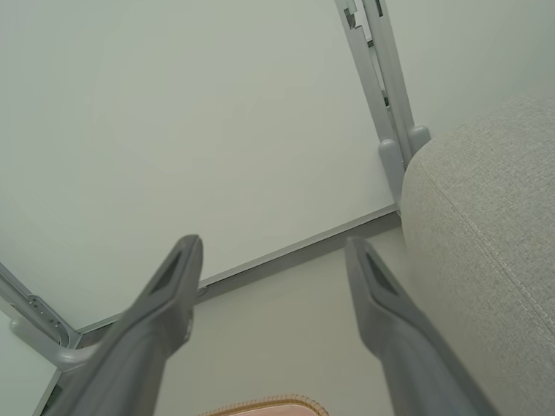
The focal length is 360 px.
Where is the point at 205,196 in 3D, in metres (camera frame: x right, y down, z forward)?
(-0.165, -0.025, 0.812)

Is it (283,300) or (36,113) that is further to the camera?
(283,300)

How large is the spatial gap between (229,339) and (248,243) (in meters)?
0.230

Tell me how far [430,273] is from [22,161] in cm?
81.6

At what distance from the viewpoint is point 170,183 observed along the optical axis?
79.3 centimetres

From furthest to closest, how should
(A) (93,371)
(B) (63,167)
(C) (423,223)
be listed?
(B) (63,167) > (C) (423,223) > (A) (93,371)

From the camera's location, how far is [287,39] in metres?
0.673

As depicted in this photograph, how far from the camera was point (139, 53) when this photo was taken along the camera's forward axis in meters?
0.665

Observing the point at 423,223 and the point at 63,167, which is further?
the point at 63,167

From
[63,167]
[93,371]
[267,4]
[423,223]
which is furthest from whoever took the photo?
[63,167]

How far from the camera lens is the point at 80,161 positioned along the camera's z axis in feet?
2.478

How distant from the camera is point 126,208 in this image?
0.813m

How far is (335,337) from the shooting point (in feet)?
2.314

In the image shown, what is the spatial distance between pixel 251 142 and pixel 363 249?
2.227 feet

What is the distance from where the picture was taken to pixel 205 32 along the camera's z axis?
0.657 m

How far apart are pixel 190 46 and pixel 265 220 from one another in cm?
40.2

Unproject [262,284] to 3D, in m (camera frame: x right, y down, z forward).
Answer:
(-0.041, 0.202, 0.931)

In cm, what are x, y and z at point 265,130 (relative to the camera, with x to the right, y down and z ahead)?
(-2.6, -15.9, 75.0)

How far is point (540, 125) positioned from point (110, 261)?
0.882 m

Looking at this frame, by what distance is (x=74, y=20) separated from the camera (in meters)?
0.631

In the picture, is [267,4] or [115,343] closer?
[115,343]

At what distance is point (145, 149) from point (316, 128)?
0.363 metres

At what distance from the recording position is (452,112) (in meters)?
0.753
